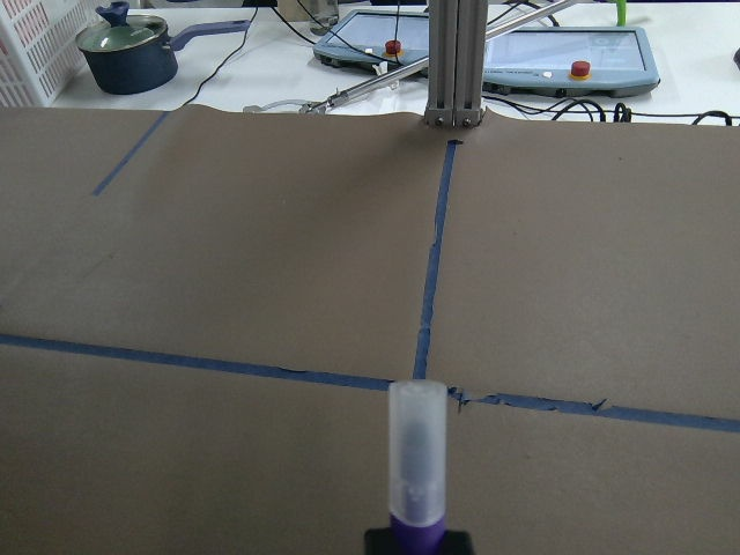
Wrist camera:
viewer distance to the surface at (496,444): 36.6 cm
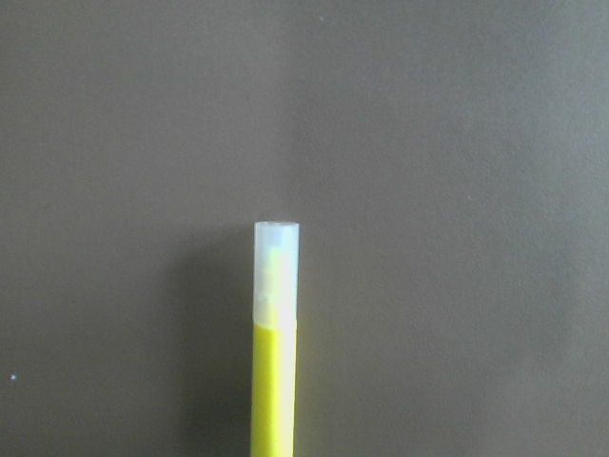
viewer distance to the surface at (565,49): 15.9 cm
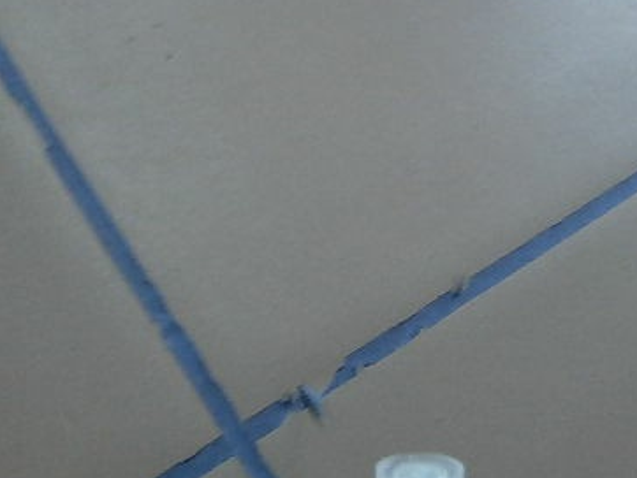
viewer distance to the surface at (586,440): 37.1 cm
